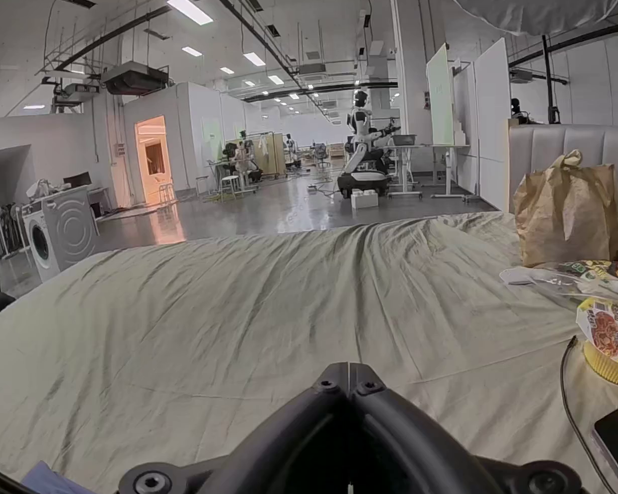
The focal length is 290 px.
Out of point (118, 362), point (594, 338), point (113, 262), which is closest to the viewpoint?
point (594, 338)

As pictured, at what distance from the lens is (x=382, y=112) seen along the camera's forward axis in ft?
20.694

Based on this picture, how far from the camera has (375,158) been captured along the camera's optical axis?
4219 millimetres

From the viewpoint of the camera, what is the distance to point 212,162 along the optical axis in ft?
21.581

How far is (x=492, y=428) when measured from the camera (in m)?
0.232

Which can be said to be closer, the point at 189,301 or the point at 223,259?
the point at 189,301

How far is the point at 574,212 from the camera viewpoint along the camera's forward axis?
42.6cm

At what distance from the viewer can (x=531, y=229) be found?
1.714ft

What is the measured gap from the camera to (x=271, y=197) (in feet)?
16.623

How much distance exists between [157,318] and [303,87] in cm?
748.5

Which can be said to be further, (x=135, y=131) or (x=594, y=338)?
(x=135, y=131)

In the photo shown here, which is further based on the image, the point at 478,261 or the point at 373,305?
the point at 478,261

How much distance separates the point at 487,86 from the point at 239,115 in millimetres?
6270

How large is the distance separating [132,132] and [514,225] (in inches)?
327.20

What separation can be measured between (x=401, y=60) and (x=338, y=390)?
637.3 centimetres

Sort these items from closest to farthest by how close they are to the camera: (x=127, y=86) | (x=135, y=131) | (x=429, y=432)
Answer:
(x=429, y=432), (x=127, y=86), (x=135, y=131)

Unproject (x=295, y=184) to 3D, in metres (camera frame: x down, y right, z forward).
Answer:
(-1.311, -0.298, 5.979)

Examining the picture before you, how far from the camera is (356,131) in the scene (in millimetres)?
3754

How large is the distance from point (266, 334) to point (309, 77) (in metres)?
7.812

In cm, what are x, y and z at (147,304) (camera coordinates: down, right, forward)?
(14.1, -40.6, 63.9)

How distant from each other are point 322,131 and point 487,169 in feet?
16.125

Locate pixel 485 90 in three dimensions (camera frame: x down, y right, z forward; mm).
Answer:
(-1705, 1838, 2367)

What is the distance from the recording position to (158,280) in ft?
2.545
